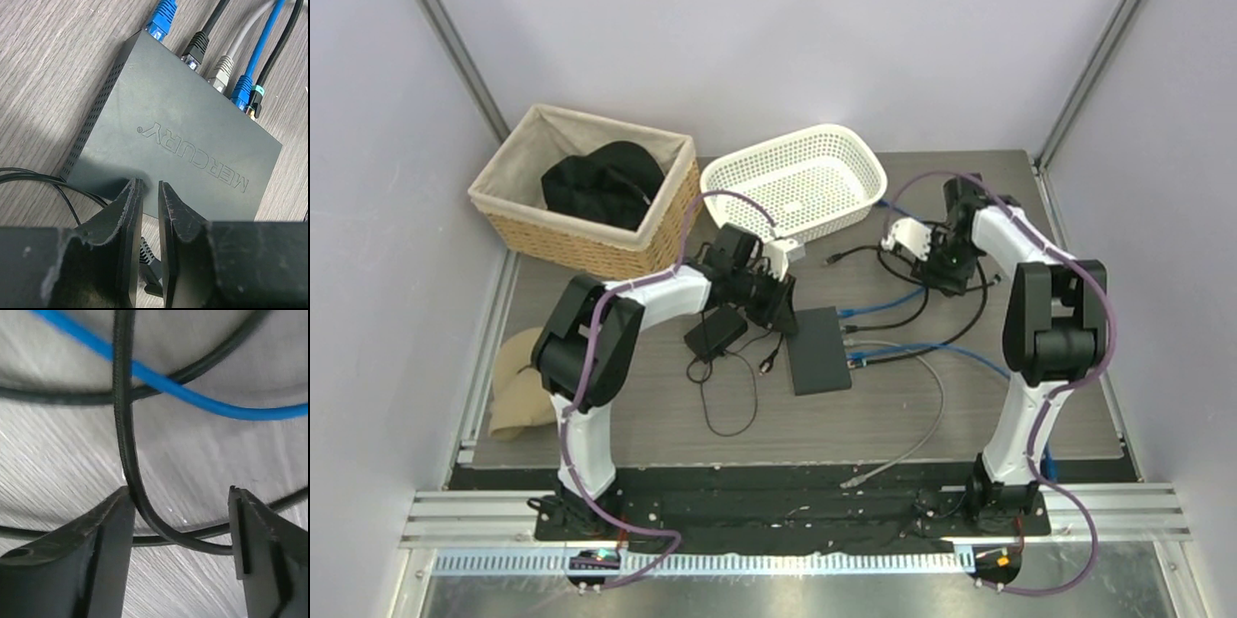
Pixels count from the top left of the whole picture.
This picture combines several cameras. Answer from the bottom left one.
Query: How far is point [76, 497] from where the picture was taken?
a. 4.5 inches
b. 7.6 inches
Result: b. 7.6 inches
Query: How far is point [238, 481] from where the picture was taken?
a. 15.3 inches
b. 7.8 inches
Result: b. 7.8 inches
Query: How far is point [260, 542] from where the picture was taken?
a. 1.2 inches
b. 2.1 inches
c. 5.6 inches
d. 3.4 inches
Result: d. 3.4 inches
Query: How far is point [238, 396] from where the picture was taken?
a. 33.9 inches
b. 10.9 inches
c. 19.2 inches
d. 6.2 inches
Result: d. 6.2 inches
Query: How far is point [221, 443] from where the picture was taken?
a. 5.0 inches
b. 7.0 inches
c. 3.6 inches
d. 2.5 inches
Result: b. 7.0 inches
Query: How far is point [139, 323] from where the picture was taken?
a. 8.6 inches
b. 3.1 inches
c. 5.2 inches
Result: c. 5.2 inches
